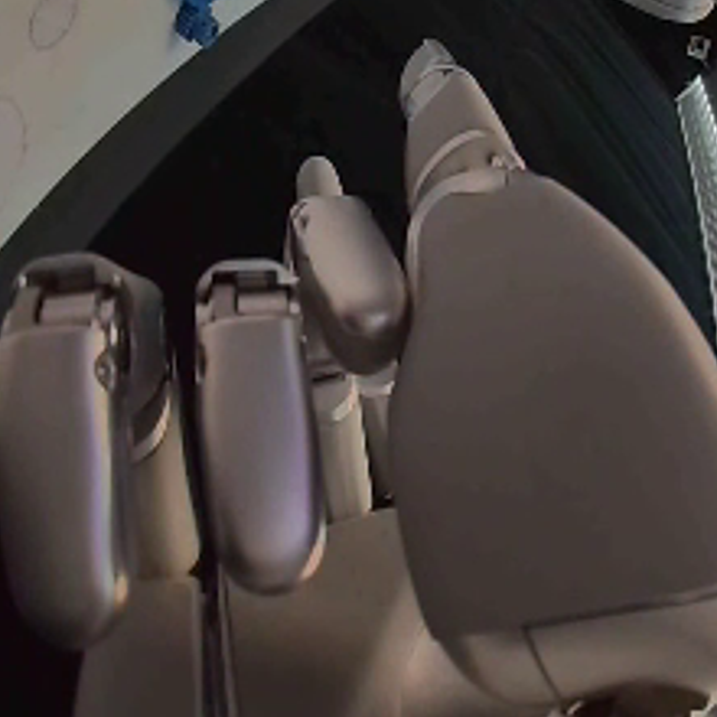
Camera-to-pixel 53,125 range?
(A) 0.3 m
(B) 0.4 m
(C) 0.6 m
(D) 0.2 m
D
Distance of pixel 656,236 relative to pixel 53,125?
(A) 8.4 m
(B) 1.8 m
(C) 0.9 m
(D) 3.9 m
B
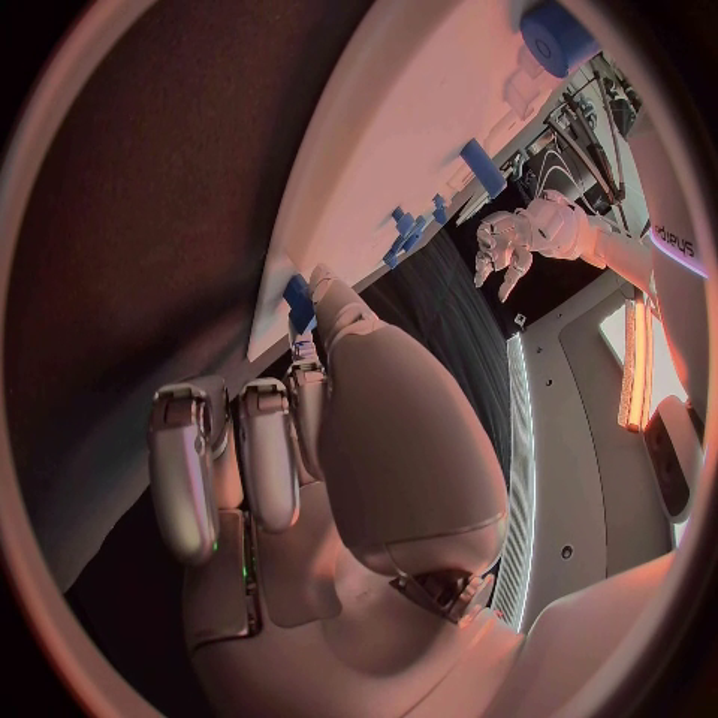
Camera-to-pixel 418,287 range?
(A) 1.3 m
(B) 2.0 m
A
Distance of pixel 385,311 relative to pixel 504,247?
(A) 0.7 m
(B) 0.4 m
A
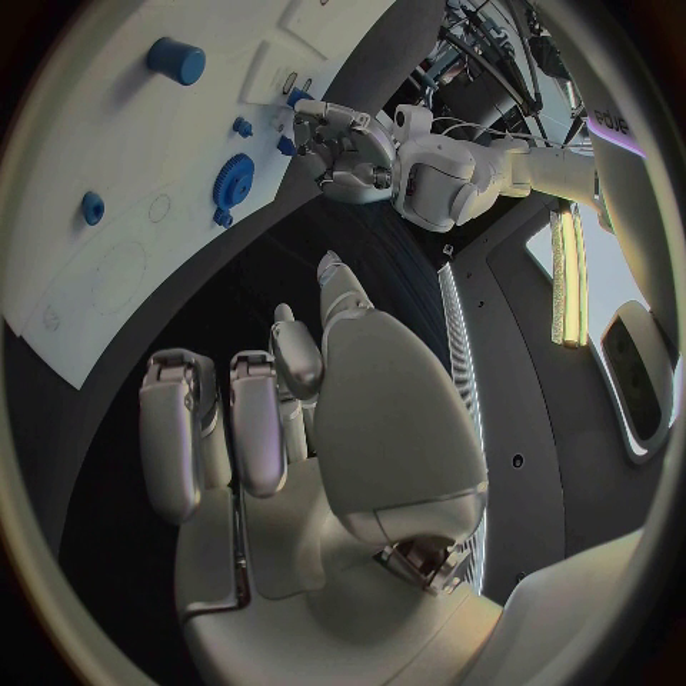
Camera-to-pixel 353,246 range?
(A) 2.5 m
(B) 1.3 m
B
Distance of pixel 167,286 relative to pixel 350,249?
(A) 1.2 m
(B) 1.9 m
A
